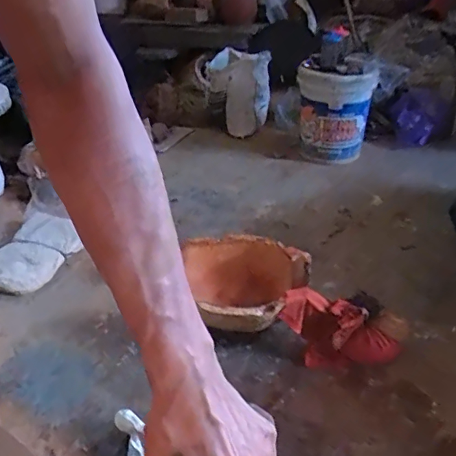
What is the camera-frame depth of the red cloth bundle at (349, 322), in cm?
103.5
